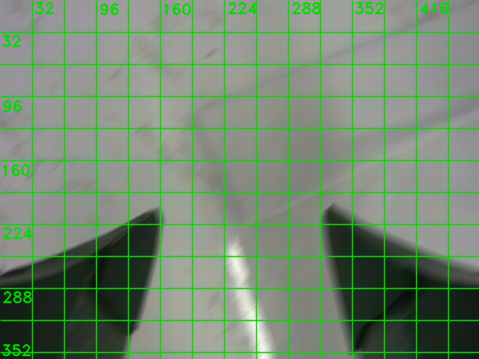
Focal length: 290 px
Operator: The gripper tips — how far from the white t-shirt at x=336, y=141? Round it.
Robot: Roughly 0.19 metres
